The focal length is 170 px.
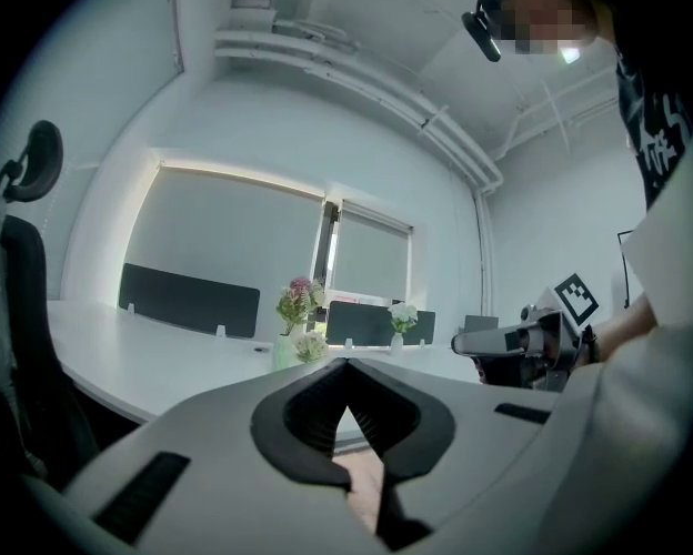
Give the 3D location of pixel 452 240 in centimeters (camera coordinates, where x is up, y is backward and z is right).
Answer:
(36.4, -146.7, 103.7)

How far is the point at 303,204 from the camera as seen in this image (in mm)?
1053

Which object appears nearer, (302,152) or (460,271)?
(302,152)

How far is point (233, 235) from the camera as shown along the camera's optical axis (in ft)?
2.816

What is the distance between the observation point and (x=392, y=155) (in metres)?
1.272

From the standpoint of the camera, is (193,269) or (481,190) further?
(481,190)

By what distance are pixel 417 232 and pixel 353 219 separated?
1.952 feet

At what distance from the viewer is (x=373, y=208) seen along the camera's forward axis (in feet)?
4.107

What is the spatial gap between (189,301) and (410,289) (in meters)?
1.485

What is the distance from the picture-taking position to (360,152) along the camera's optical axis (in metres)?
1.125

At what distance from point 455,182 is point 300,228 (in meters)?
1.966

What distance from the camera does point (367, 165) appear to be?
1131 millimetres

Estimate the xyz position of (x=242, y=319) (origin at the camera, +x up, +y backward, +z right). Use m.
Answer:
(-0.194, -0.693, -0.482)

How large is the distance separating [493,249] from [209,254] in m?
2.789

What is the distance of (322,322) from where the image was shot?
1125 millimetres

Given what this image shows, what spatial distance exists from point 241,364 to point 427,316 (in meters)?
1.085

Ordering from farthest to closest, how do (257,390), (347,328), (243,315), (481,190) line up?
(481,190), (347,328), (243,315), (257,390)

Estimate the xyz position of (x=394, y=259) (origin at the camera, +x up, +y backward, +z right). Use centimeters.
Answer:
(15.3, -135.8, 40.1)

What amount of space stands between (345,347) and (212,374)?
2.077ft

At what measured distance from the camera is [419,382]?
72 mm

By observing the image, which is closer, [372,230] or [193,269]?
[193,269]

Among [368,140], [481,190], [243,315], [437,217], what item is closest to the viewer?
[243,315]

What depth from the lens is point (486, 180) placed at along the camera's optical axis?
1637 millimetres
